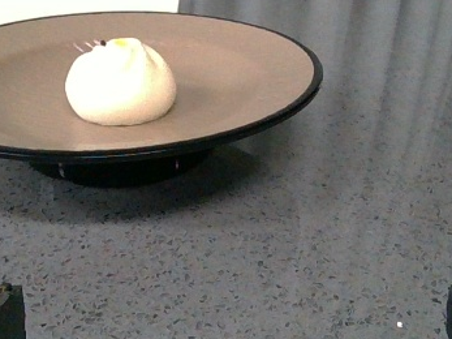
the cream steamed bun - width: 2 inches
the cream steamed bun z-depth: 10 inches
